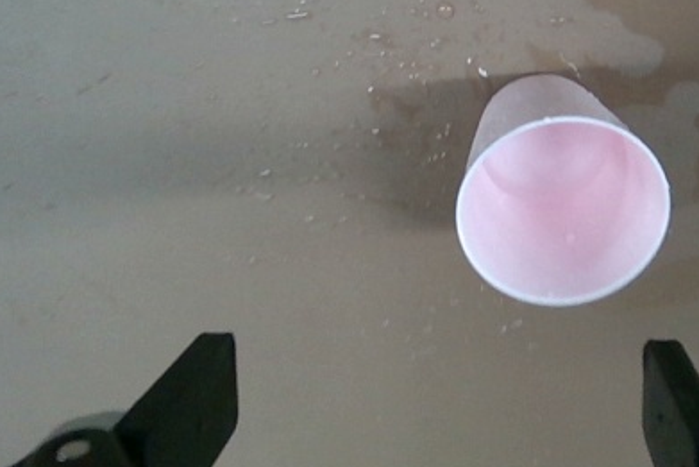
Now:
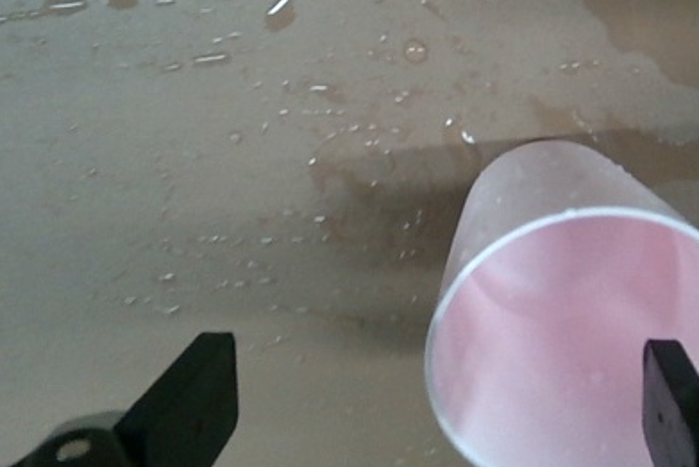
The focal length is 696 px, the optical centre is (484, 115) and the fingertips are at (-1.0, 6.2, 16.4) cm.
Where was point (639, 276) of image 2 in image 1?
[600, 173]
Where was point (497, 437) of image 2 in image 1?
[501, 267]
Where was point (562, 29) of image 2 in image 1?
out of view
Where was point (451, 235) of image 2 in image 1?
[470, 143]
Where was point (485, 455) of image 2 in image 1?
[492, 275]
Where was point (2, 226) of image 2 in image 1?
[149, 135]
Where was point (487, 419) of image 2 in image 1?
[494, 257]
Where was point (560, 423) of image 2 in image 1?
[543, 263]
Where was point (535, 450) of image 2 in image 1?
[526, 276]
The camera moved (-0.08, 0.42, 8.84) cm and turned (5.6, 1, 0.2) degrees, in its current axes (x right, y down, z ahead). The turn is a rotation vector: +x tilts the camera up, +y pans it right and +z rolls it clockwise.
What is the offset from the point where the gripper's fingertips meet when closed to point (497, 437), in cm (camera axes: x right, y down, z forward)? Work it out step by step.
Match in image 1: (501, 267)
Lens distortion: small
Corrected for the turn = (501, 267) rotated by (-5.6, -1, -0.2) degrees = (490, 340)
Parallax in y = 340 − 437 = -97 px
Pixels from centre = 340 − 115 = 225 px
Depth = (focal length × move down − pixels from centre × move ahead) / parallax = (696 × 0.42 − 225 × 8.84) / (-97) = (292.32 − 1989) / (-97) = -1696.68 / (-97) = 17.5 cm
Right of the camera = (x − centre x) × depth / focal length = (497 − 484) × 17.5 / 696 = 0.3 cm
Down from the camera = (y − centre y) × depth / focal length = (437 − 115) × 17.5 / 696 = 8.1 cm
Offset = (right, down, depth) − fingertips = (0.3, 8.1, 17.5) − (-1.0, 6.2, 16.4) = (1.3, 1.9, 1.1) cm
Between the fingers? no
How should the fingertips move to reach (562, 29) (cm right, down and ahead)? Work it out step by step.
Match in image 1: out of view, so can't triangulate
Depth by eye ≈ 22.2 cm
Right of the camera = (x − centre x) × depth / focal length = (562 − 484) × 22.2 / 696 = 2.5 cm
Down from the camera = (y − centre y) × depth / focal length = (29 − 115) × 22.2 / 696 = -2.7 cm
Offset = (right, down, depth) − fingertips = (2.5, -2.7, 22.2) − (-1.0, 6.2, 16.4) = (3.5, -8.9, 5.8) cm
Between the fingers? no
